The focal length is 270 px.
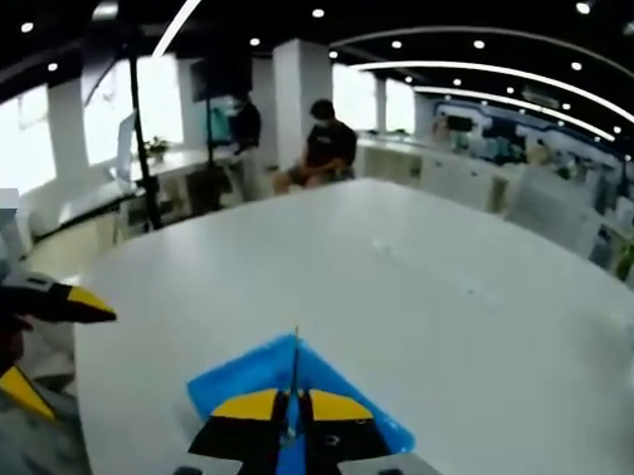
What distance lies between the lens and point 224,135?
5.726 feet

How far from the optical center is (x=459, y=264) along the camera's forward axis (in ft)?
1.644

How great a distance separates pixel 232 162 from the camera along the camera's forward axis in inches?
83.85

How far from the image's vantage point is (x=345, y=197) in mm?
893

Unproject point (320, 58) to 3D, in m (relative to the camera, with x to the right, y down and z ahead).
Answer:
(0.119, -2.658, 3.296)

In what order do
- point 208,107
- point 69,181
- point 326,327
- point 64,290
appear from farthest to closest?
point 69,181 > point 208,107 > point 326,327 > point 64,290

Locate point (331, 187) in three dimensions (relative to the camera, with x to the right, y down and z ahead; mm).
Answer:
(57, -190, 1010)

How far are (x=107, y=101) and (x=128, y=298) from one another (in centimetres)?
392.5

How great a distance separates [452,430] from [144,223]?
245.9cm

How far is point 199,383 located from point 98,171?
4.071 meters

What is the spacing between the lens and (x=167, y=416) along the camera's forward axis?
0.648 ft

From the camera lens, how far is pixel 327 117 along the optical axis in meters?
2.132

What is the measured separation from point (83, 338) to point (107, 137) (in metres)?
3.868

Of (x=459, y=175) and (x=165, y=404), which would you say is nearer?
(x=165, y=404)

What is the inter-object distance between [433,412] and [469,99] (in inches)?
245.53

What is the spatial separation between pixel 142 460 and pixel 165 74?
4313 mm

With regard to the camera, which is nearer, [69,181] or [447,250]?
[447,250]

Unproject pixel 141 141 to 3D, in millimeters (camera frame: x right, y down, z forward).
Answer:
(-591, -351, 732)

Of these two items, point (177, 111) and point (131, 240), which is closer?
point (131, 240)

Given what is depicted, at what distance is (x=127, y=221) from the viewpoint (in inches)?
74.51

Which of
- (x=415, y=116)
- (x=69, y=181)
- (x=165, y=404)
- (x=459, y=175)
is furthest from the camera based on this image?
(x=415, y=116)

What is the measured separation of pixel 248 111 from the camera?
2072 millimetres

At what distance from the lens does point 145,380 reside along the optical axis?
0.234m
